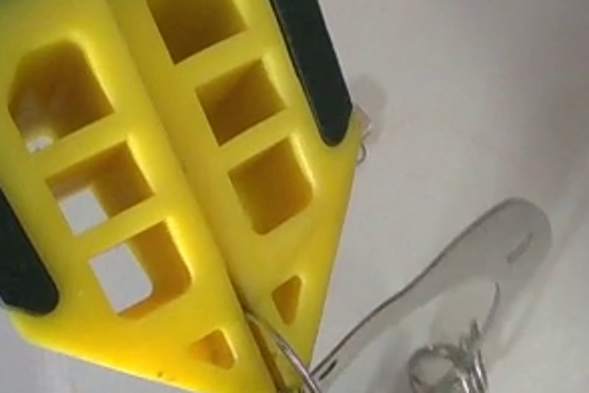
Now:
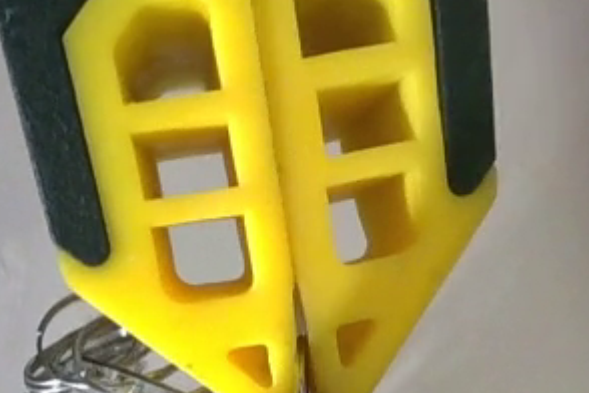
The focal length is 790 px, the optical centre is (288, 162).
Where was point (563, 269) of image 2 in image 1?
[531, 228]
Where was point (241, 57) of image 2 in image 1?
moved
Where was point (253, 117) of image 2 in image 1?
moved
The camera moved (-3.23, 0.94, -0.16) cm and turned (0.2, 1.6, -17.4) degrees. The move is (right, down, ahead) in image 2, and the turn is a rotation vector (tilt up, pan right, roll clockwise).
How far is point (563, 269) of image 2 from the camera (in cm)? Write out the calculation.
Same point in image 1: (531, 228)
Lens distortion: small
Without the rotation = (531, 228) rotated by (-0.2, -1.6, 17.4) degrees = (477, 296)
Disparity in x = 477 − 563 = -86 px
Pixels from centre = 477 − 288 = 189 px
Depth = (focal length × move right − pixels from centre × move ahead) / disparity = (790 × (-3.23) − 189 × (-0.16)) / (-86) = (-2551.7 − (-30.24)) / (-86) = -2521.46 / (-86) = 29.3 cm
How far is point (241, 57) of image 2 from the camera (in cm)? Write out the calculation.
Same point in image 1: it moved, so can't triangulate
Depth by eye ≈ 8.5 cm
